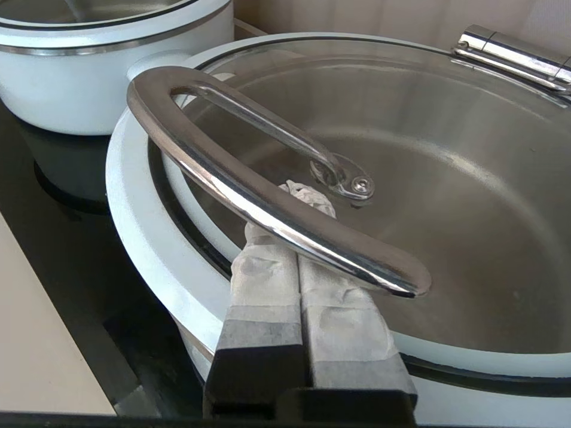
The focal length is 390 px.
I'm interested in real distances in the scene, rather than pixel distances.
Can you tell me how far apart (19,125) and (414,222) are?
475 millimetres

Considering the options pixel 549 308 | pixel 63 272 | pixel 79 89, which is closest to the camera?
pixel 549 308

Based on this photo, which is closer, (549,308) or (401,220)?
(549,308)

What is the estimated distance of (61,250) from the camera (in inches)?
12.86

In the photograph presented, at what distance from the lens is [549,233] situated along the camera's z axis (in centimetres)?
27.9

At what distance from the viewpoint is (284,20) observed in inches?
22.93

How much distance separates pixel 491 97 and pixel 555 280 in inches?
6.36

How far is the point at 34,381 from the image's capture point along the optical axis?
0.827 ft

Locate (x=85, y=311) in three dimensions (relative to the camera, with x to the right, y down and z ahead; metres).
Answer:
(-0.158, 0.077, 0.288)

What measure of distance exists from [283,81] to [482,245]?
20.6 centimetres

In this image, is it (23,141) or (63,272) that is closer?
(63,272)

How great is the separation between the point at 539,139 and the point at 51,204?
0.442 metres

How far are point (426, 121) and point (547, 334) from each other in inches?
7.95

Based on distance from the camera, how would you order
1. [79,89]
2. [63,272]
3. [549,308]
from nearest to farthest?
[549,308]
[63,272]
[79,89]

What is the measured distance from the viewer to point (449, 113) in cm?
35.1

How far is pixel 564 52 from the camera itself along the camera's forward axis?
1.131ft

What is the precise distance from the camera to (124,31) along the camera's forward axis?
1.166ft

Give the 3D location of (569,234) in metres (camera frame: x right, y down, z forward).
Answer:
(0.194, 0.014, 0.270)

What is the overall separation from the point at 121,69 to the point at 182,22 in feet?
0.263

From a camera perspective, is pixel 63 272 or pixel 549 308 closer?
pixel 549 308

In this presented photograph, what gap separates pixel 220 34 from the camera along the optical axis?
0.456 metres

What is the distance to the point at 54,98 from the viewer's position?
0.387 metres

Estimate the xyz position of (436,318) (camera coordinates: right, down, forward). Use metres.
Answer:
(0.105, 0.073, 0.272)
